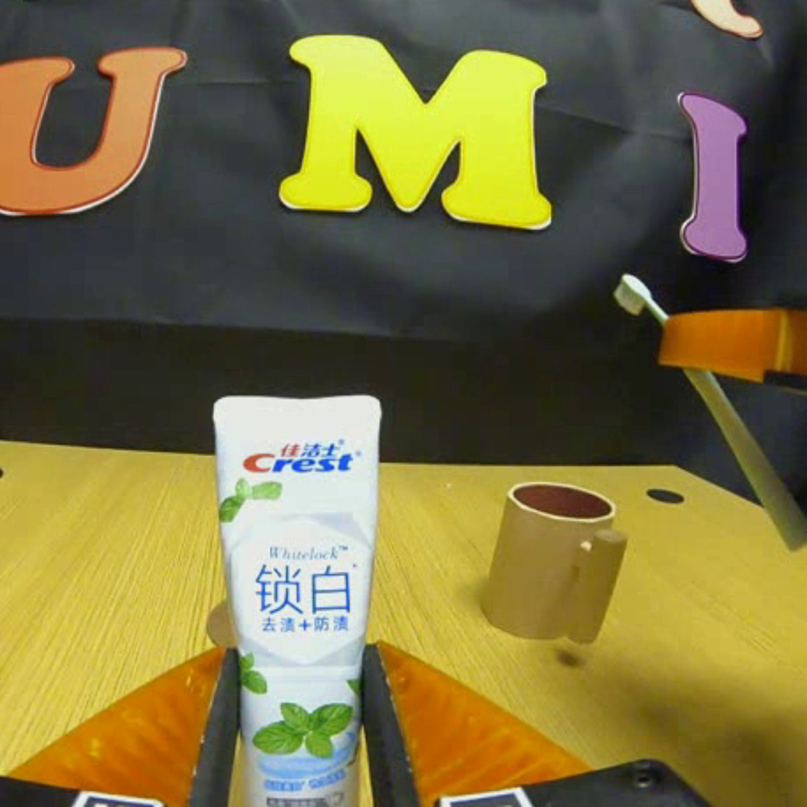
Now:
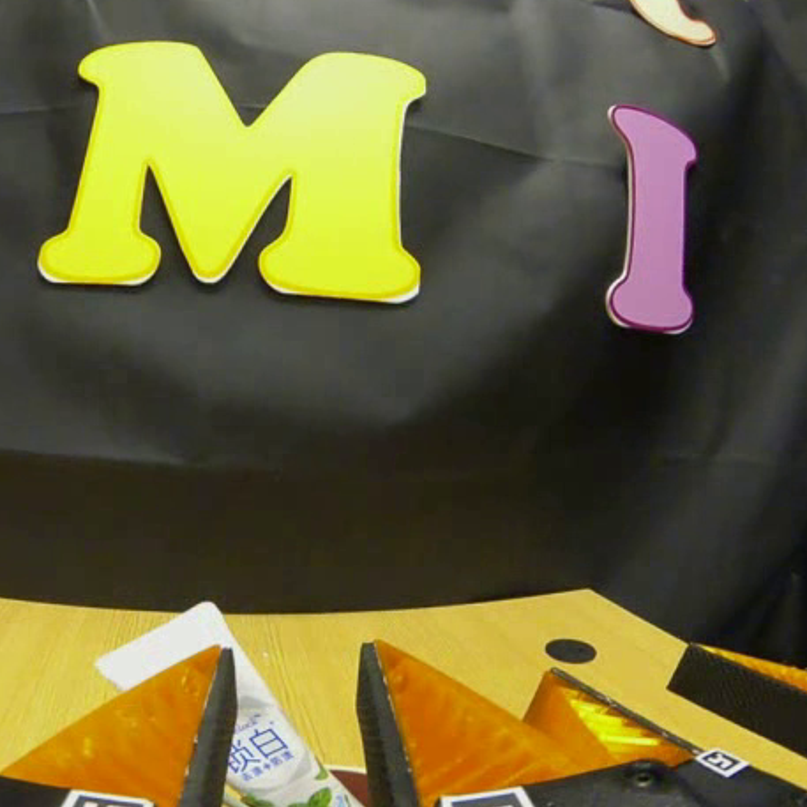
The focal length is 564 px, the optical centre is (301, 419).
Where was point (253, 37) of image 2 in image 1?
[416, 35]
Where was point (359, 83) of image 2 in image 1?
[500, 75]
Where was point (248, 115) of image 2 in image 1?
[425, 95]
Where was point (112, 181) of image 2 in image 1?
[331, 138]
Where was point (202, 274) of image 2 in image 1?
[402, 205]
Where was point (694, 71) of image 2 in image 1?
[745, 59]
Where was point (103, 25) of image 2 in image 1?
[298, 17]
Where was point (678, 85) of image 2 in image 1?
[732, 71]
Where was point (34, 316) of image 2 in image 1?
[277, 232]
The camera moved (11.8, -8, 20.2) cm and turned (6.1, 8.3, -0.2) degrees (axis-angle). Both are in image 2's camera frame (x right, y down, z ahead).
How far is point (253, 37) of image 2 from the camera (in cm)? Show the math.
Same point in image 1: (416, 35)
Lens distortion: too large to triangulate
Depth ≈ 46.1 cm
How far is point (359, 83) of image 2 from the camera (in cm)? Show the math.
Same point in image 1: (500, 75)
Lens distortion: too large to triangulate
Depth ≈ 48.3 cm
